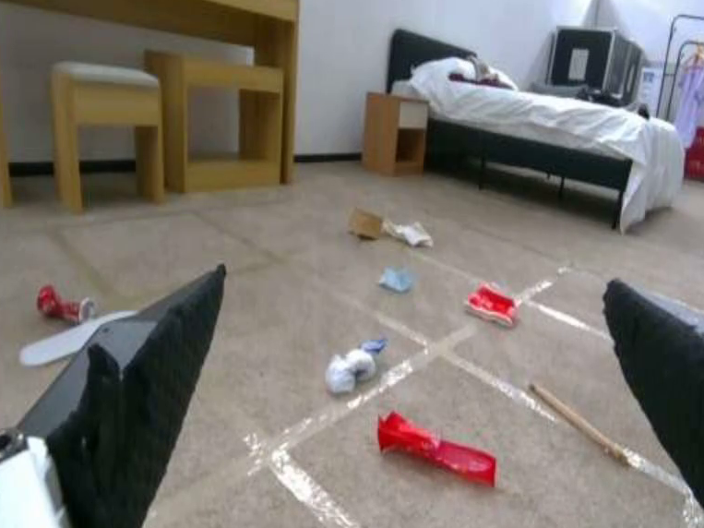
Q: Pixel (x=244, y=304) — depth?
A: 130.1 cm
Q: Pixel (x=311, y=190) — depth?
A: 262.0 cm
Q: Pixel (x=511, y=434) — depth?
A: 91.6 cm
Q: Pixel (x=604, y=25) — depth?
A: 685.8 cm
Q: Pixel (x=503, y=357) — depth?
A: 119.0 cm
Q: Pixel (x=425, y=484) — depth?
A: 77.4 cm
